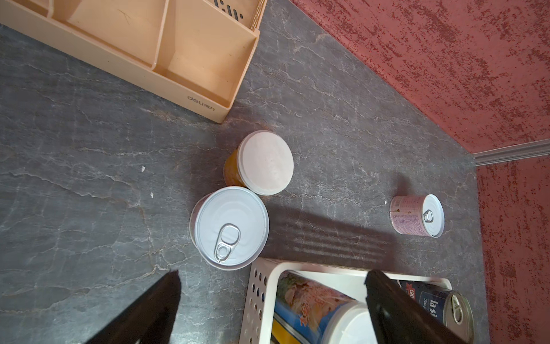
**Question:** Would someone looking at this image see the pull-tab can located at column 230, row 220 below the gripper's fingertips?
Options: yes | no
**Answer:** no

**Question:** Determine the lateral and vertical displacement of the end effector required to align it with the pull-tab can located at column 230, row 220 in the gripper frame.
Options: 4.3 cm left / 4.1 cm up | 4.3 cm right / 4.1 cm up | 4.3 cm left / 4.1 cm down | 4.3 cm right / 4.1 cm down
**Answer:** 4.3 cm left / 4.1 cm down

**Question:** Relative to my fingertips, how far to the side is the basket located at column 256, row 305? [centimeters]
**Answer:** 1.7 cm left

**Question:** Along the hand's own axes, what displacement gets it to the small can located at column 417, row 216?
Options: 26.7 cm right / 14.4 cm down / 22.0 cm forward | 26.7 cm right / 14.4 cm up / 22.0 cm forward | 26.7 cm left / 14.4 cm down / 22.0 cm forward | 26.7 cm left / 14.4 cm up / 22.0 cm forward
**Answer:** 26.7 cm right / 14.4 cm down / 22.0 cm forward

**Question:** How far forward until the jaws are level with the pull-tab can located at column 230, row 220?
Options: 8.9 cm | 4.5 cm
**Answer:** 8.9 cm

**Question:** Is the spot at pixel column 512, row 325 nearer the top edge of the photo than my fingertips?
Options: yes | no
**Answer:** no

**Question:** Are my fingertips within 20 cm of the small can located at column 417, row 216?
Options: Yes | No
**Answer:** No

